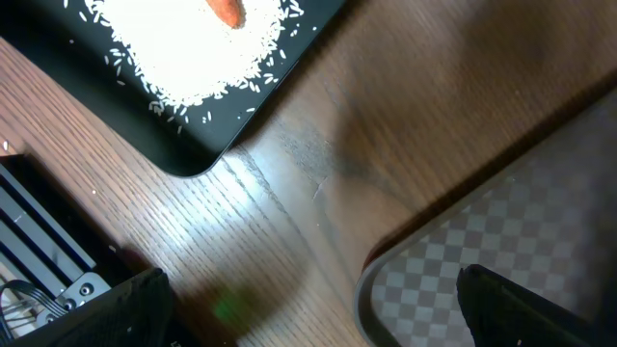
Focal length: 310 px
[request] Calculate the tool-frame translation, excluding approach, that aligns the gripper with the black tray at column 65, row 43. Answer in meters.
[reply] It's 0.173 meters left and 0.059 meters up.
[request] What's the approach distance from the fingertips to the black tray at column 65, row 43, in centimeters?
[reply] The black tray at column 65, row 43: 16.6 centimeters.
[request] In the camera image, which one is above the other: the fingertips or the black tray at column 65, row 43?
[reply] In the camera image, the black tray at column 65, row 43 is above the fingertips.
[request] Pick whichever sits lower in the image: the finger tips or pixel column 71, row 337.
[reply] Pixel column 71, row 337 is lower in the image.
